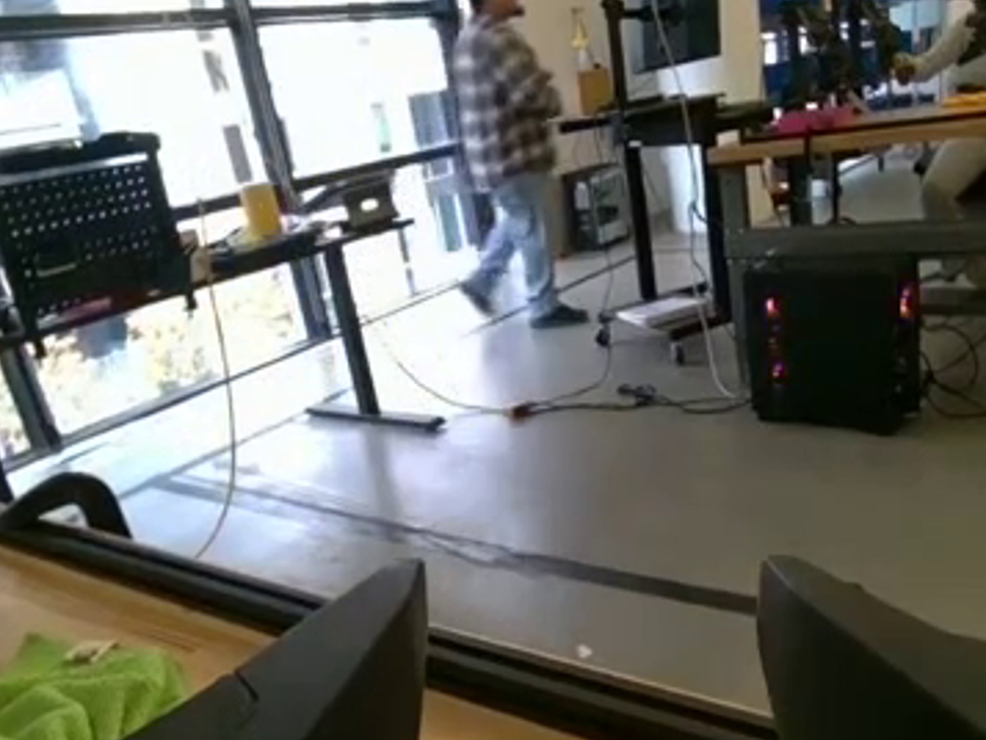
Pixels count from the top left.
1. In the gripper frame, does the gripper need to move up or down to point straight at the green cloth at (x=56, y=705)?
down
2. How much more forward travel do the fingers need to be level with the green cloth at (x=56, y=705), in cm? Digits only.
22.8
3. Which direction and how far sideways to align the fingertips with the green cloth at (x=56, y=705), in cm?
left by 21.1
